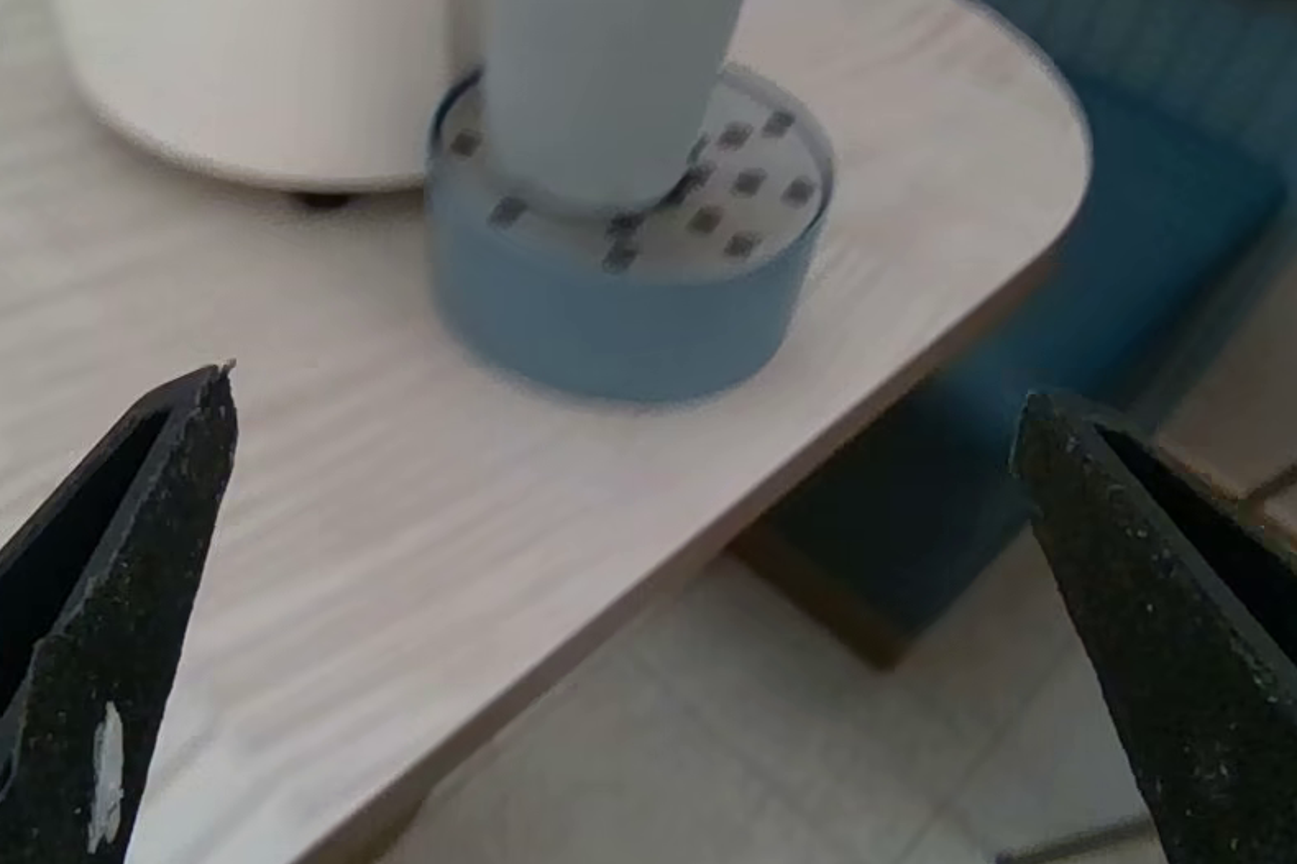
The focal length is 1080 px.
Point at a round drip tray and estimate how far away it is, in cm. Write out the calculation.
Position in the image: (627, 304)
Edge pixels: (432, 241), (817, 231)
Size in pixels = sqrt((817 - 432)**2 + (241 - 231)**2) = 385 px
True size ~ 11.1 cm
Depth = focal length * true size / size in pixels = 1080 * 11.1 / 385 = 31.1 cm
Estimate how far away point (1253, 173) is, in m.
0.979
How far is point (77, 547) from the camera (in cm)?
9.8
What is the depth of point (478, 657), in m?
0.257
